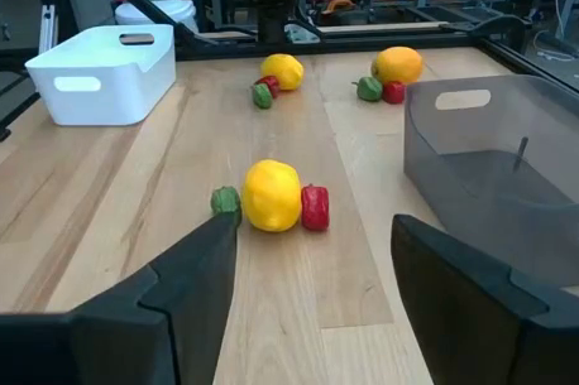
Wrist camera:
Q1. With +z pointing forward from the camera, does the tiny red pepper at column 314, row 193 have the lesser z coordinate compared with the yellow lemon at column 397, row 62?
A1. Yes

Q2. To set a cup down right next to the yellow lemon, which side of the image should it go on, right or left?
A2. Right

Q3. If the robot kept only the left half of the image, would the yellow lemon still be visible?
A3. No

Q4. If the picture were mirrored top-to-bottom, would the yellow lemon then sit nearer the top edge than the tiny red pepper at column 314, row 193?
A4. No

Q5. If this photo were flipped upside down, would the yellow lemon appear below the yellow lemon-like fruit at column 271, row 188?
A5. Yes

